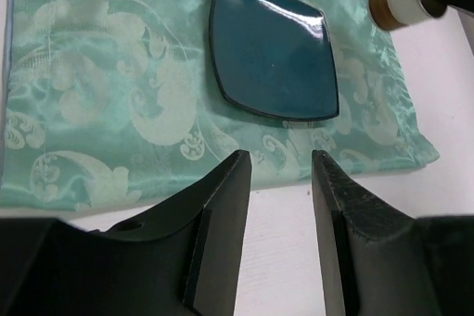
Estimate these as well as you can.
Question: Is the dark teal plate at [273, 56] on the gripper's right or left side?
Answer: Left.

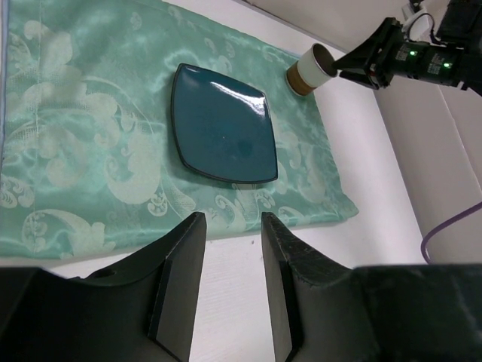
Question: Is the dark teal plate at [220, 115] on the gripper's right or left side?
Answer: Left.

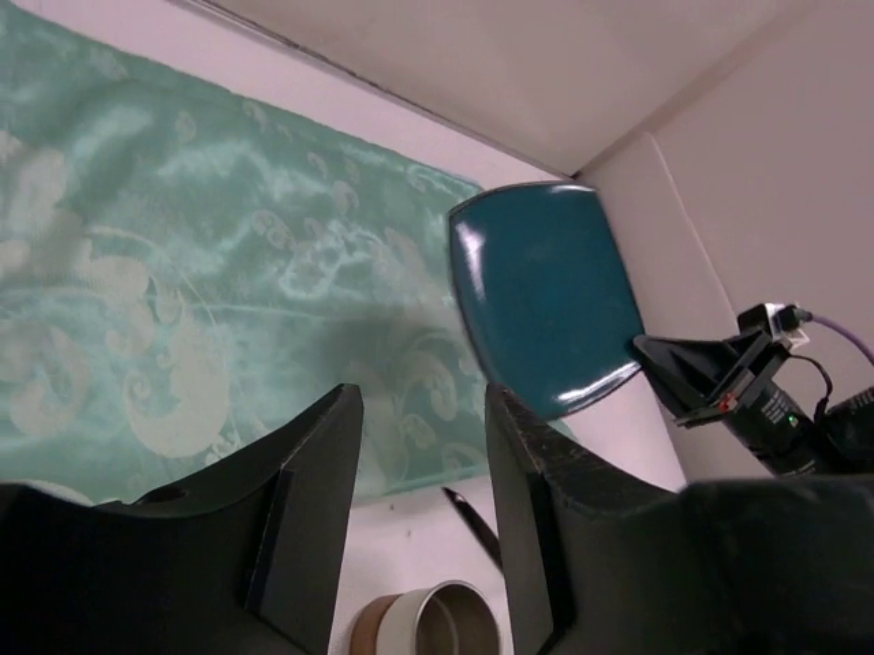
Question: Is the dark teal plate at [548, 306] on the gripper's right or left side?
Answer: Right.

